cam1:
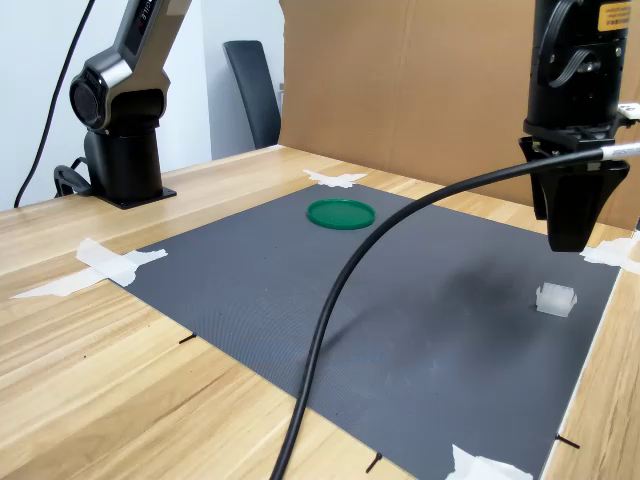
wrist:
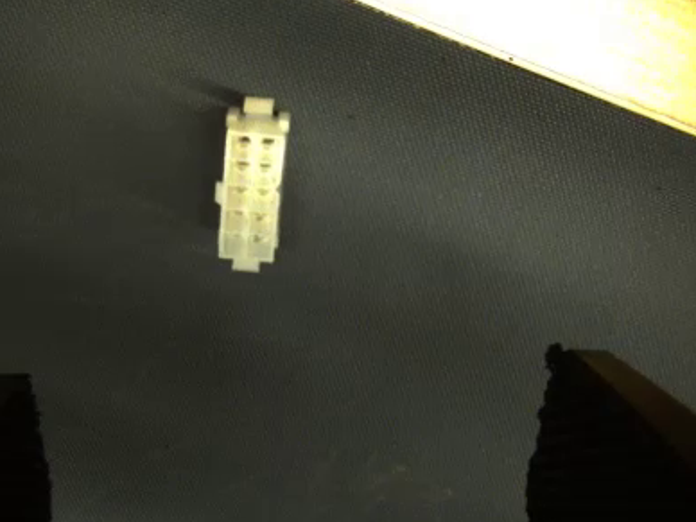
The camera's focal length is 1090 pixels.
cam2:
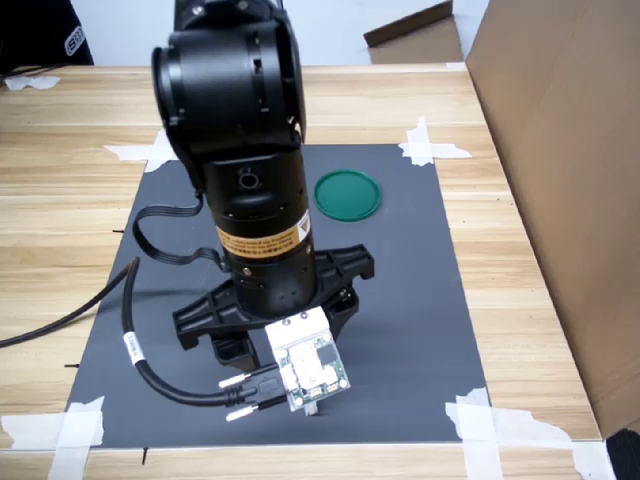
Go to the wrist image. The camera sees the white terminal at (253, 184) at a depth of eighteen centimetres.
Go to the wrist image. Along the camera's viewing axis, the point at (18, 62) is eighteen centimetres out.
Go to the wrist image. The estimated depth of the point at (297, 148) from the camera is eighteen centimetres.
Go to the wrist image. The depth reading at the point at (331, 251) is nineteen centimetres.
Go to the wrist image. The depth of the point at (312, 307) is nineteen centimetres.
